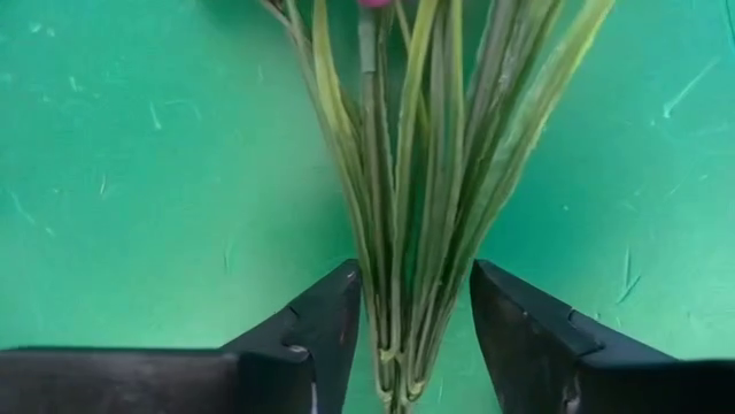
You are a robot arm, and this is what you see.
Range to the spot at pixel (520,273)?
12.1 cm
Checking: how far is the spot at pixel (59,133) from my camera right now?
12.4 cm
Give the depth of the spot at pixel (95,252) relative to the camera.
13.2 cm
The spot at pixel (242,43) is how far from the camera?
11.5 cm
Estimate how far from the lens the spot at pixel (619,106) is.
10.9 cm
